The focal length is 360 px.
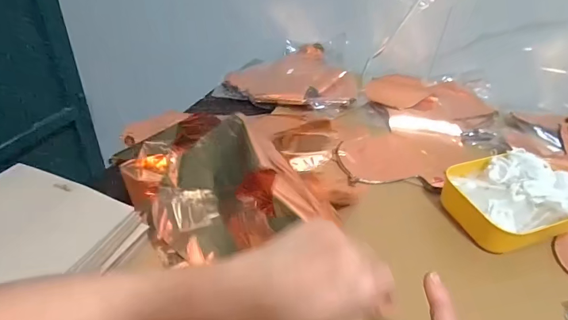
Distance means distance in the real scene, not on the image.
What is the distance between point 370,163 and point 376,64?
347 mm

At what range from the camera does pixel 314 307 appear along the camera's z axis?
0.798ft

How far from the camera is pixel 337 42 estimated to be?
912 mm

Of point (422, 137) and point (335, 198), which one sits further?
point (422, 137)

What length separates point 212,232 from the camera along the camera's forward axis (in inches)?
18.62

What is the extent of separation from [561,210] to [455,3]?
0.494 m

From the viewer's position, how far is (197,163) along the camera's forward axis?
0.512 m

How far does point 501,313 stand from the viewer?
17.24 inches

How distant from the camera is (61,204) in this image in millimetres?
451

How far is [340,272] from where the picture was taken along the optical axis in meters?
0.249

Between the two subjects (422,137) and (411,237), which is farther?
(422,137)

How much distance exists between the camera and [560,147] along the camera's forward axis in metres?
0.656

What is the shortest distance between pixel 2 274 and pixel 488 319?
567 mm

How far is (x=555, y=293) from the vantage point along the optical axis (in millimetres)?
455

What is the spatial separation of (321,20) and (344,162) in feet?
1.432

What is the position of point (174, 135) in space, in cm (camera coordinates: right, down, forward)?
(-16.3, -3.6, 54.1)

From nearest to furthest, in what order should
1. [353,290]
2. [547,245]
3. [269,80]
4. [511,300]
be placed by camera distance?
[353,290] → [511,300] → [547,245] → [269,80]

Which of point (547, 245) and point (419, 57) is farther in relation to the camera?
point (419, 57)

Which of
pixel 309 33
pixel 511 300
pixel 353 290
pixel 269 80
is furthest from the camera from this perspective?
pixel 309 33

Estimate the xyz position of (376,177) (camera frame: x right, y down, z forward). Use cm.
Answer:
(16.1, 3.0, 63.1)

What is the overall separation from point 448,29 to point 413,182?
1.357ft

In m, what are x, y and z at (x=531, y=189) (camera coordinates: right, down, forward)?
(0.334, 0.040, 0.492)

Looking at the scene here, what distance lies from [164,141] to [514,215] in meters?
0.508
